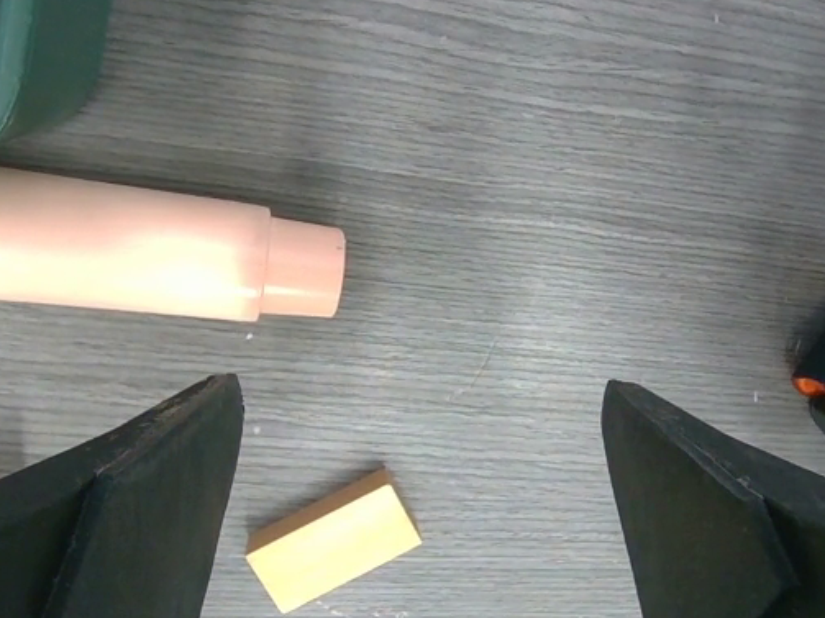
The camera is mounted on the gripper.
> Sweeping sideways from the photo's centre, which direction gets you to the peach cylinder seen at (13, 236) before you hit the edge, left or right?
left
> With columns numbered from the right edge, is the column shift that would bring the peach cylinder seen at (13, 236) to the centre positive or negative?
negative
